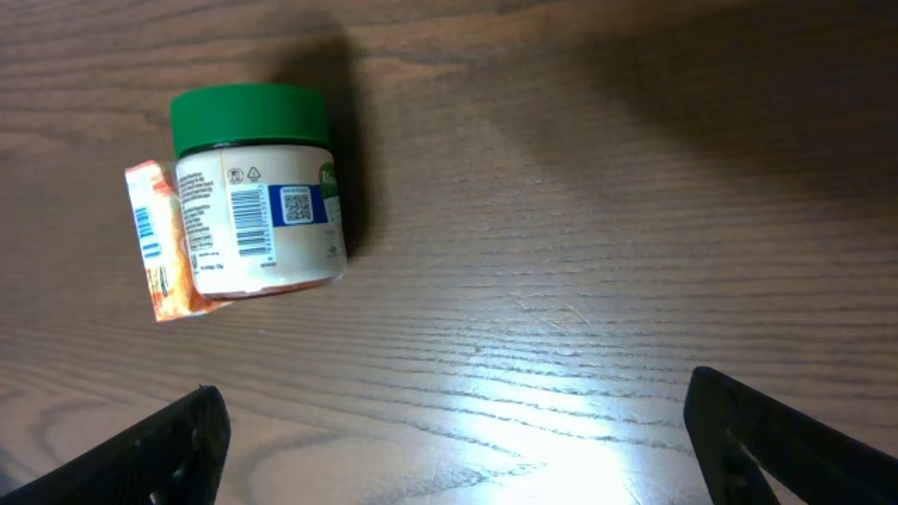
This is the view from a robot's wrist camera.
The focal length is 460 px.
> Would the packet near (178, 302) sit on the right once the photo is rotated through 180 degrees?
Yes.
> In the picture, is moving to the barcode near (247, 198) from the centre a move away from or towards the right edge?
Away from.
